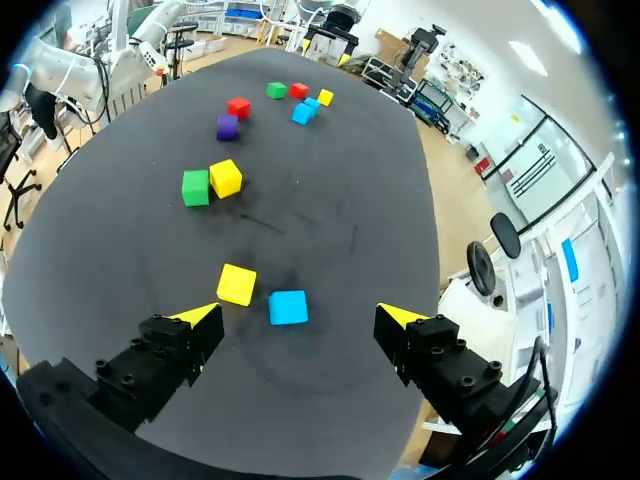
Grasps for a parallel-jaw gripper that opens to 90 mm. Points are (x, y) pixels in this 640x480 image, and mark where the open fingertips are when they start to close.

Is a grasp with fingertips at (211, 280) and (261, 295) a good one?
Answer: Yes

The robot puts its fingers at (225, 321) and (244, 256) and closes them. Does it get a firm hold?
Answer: Yes

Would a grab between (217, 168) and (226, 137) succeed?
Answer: No

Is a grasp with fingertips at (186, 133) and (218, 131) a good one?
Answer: No

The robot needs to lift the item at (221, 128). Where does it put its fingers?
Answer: [[210, 131], [242, 132]]

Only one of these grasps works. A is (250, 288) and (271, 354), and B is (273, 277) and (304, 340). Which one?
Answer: B

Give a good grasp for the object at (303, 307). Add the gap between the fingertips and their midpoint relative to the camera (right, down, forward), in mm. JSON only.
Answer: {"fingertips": [[258, 311], [309, 307]], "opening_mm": 53, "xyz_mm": [-22, 77, 200]}

